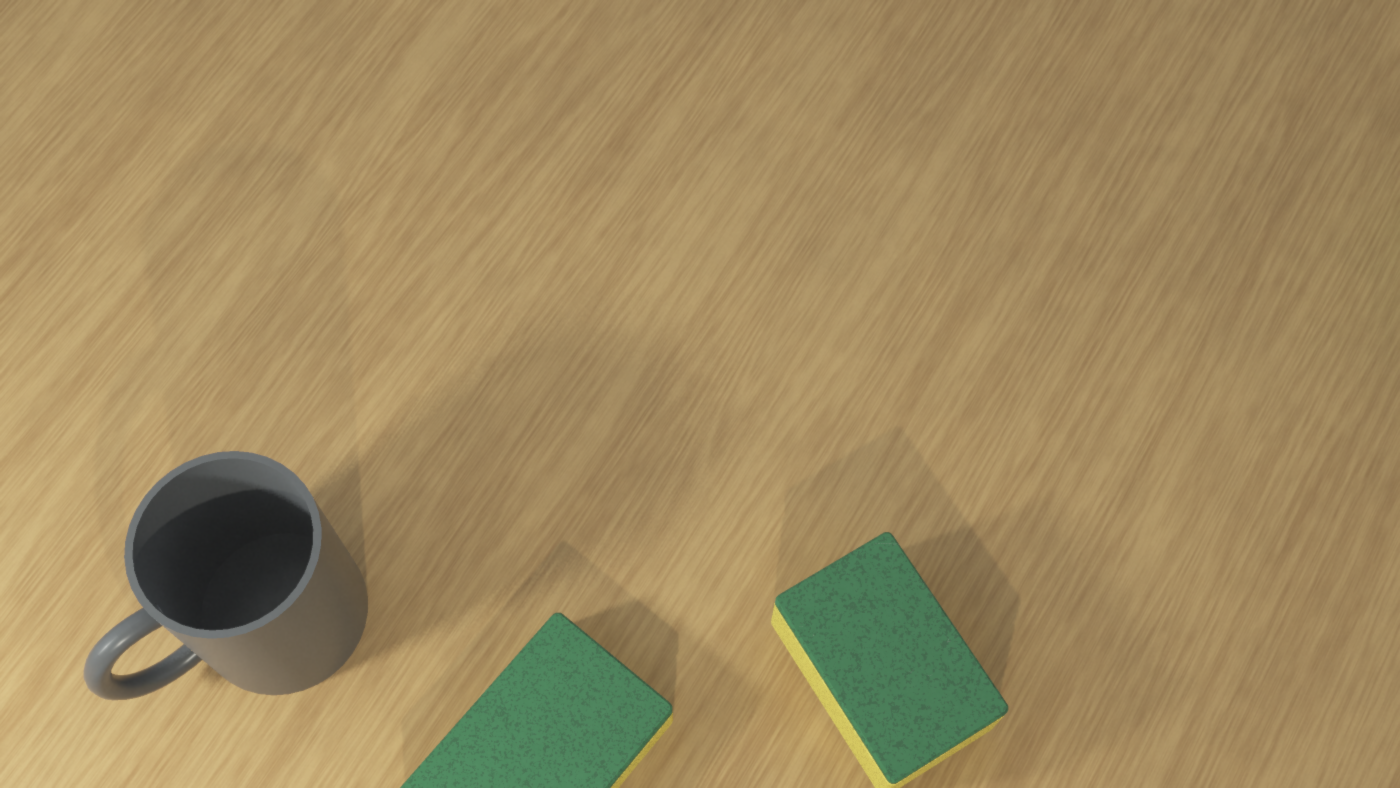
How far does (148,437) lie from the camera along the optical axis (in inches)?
28.38

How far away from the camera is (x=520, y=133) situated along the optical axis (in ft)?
2.567

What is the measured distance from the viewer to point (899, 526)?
0.709 m

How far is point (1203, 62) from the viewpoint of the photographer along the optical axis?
2.630ft

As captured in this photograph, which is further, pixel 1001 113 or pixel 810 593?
pixel 1001 113

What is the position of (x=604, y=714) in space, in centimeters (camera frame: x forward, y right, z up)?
(65.1, -3.8, -12.8)

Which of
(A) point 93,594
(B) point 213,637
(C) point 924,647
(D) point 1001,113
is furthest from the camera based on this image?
(D) point 1001,113

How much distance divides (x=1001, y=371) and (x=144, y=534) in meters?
0.372

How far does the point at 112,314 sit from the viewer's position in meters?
0.744

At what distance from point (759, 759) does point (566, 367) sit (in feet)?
0.639

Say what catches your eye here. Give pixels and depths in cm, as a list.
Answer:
- mug [233, 574]: 69.3 cm

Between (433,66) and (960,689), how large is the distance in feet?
1.289

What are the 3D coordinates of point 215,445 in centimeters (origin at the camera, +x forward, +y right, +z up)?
(72.0, -21.4, -2.3)

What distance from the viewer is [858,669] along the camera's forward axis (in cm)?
64.7

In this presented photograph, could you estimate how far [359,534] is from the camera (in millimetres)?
705

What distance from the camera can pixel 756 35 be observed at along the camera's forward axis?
0.805m

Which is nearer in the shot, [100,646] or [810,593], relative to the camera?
[100,646]
